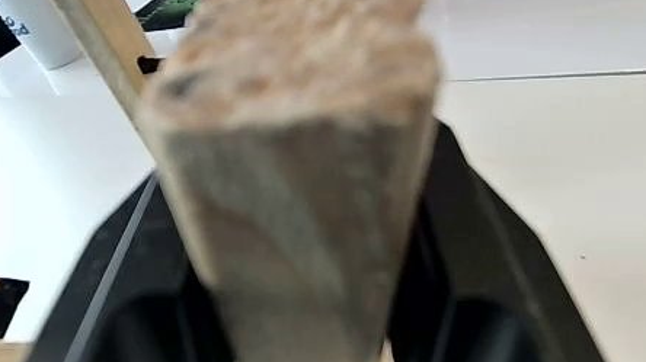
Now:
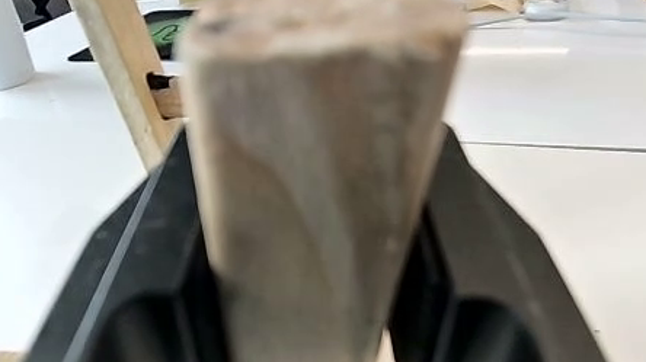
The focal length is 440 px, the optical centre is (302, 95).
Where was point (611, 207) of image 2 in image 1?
[621, 134]
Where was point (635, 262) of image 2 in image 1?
[636, 189]
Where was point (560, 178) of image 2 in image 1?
[572, 108]
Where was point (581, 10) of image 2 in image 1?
out of view
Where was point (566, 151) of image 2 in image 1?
[582, 80]
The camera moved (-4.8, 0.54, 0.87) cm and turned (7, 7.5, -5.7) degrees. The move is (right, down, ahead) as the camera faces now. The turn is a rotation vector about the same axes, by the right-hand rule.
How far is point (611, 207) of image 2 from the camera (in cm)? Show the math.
Match in image 1: (621, 134)
Lens distortion: small
With the camera's turn undone = (621, 134) rotated by (-7, -7.5, 5.7) degrees = (539, 211)
Shift in x = 539 - 611 = -72 px
Pixels from centre = 539 - 302 = 237 px
Depth = (focal length * move right - pixels from centre * move ahead) / shift = (440 * (-4.8) - 237 * 0.87) / (-72) = (-2112 - 206.19) / (-72) = -2318.19 / (-72) = 32.2 cm
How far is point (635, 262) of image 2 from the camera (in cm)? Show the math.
Match in image 1: (636, 189)
Lens distortion: small
With the camera's turn undone = (636, 189) rotated by (-7, -7.5, 5.7) degrees = (550, 265)
Shift in x = 550 - 635 = -85 px
Pixels from centre = 550 - 302 = 248 px
Depth = (focal length * move right - pixels from centre * move ahead) / shift = (440 * (-4.8) - 248 * 0.87) / (-85) = (-2112 - 215.76) / (-85) = -2327.76 / (-85) = 27.4 cm
